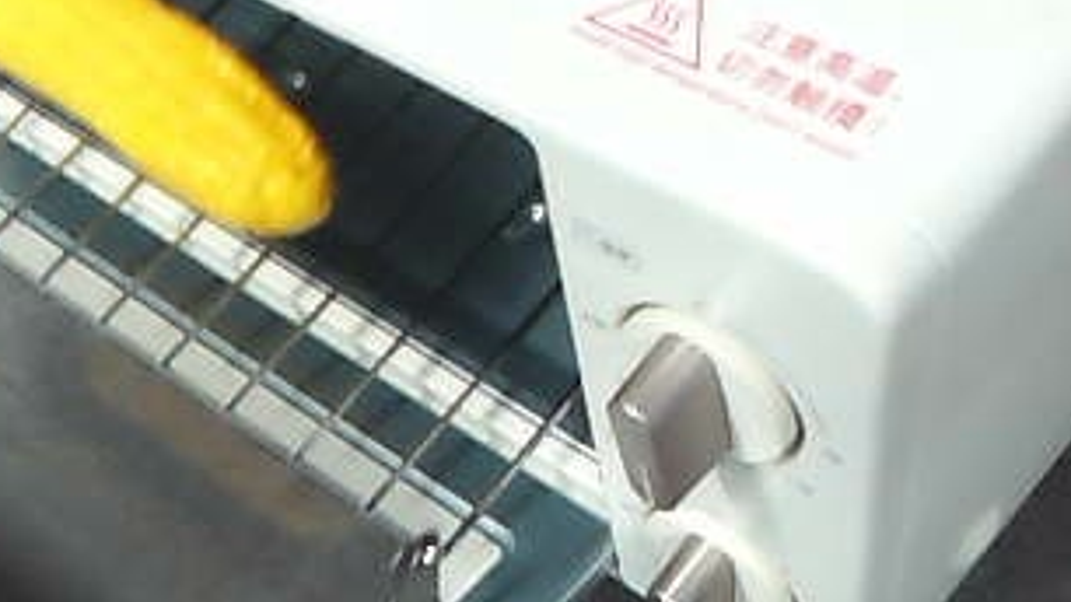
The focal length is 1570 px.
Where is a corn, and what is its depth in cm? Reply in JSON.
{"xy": [131, 71], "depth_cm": 37.7}
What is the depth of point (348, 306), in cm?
44.9
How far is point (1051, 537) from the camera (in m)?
0.401
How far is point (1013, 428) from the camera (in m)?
0.314
